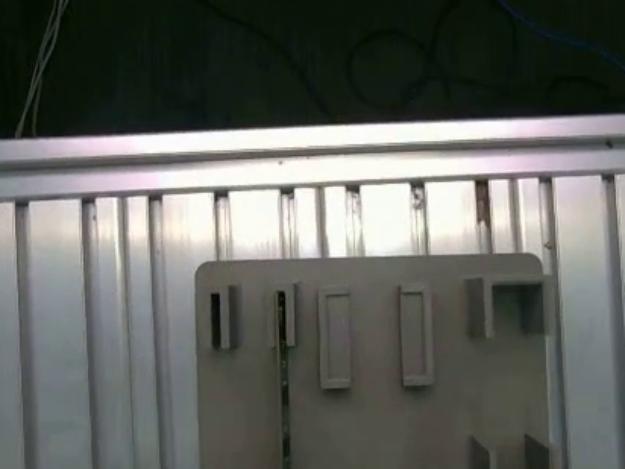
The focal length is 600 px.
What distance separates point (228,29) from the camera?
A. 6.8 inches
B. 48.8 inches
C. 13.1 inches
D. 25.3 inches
B
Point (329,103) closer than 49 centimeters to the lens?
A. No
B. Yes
A
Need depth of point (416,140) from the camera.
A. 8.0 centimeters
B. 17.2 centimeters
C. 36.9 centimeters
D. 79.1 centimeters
C
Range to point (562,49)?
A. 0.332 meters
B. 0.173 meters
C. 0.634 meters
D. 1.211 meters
D
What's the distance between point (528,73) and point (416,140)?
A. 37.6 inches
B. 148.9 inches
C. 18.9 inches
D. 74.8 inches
A
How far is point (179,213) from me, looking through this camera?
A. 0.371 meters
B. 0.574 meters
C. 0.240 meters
A
